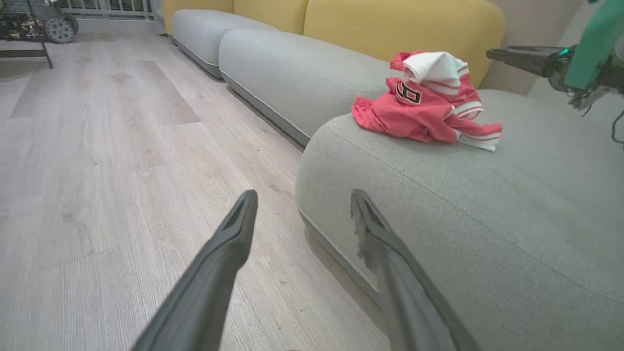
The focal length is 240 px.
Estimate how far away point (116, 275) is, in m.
0.513
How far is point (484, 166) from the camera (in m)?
0.395
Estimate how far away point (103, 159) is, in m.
0.824
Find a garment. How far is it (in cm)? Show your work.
Pixel: (412, 112)
Opposite edges: (424, 142), (435, 52)
Size in the image = sqrt((435 - 424)^2 + (142 - 52)^2) = 91 px
Physical size ≈ 15.1 cm
Distance = focal length * physical size / size in the image = 240 * 15.1 / 91 = 39.8 cm
